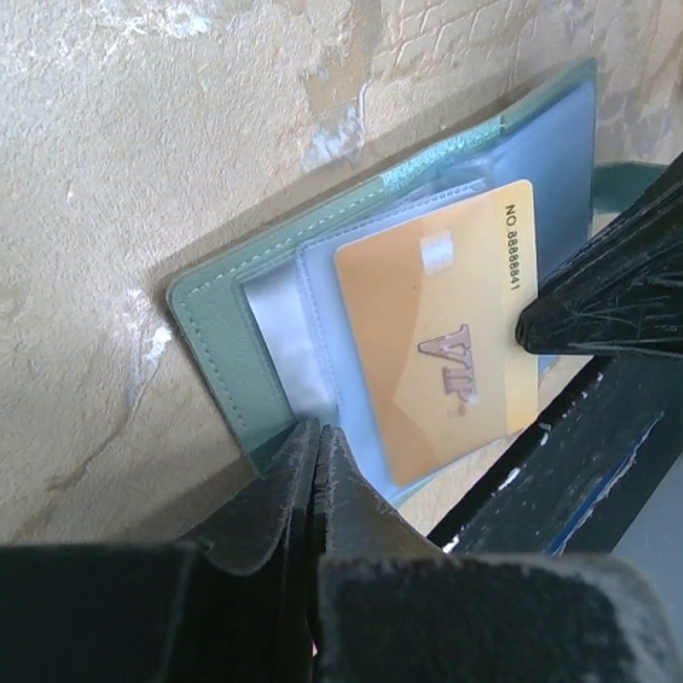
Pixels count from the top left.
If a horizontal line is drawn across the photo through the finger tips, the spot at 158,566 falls below it.
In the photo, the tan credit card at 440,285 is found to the right of the gripper.
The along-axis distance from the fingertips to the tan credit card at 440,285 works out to 0.03 m.
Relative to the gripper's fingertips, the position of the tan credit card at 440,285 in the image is higher.
